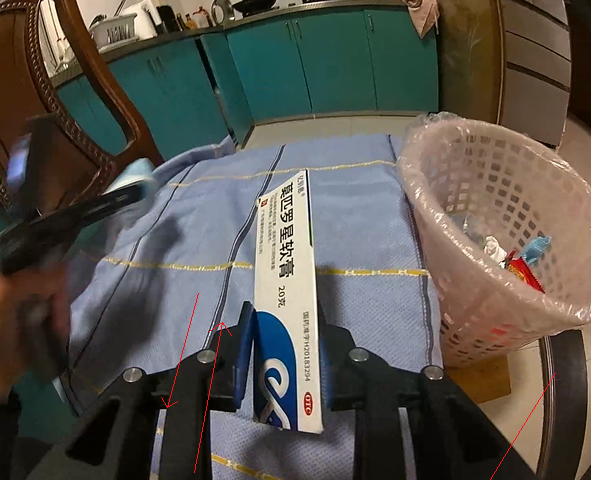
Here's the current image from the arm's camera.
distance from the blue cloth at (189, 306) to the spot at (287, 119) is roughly 64.8 inches
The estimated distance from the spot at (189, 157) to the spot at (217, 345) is 16.7 inches.
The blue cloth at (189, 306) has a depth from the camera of 8.1 inches.
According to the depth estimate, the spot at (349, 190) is 10.4 inches from the camera.
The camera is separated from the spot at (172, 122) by 34.5 inches.
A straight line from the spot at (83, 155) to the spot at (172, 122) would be 29.3 inches long.
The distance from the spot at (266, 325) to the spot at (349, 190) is 7.7 inches.
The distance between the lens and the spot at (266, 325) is 4.3 inches.
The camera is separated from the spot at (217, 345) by 3.3 inches.
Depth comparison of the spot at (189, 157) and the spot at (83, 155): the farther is the spot at (189, 157).
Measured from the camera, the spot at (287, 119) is 62.6 inches away.
